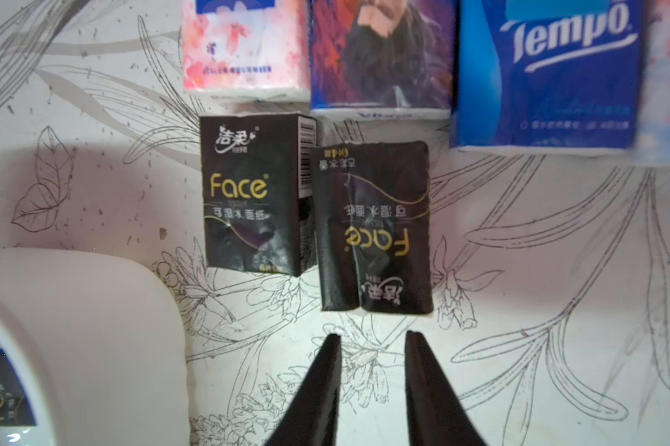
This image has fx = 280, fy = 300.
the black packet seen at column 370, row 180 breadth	4 centimetres
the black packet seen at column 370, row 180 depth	10 centimetres
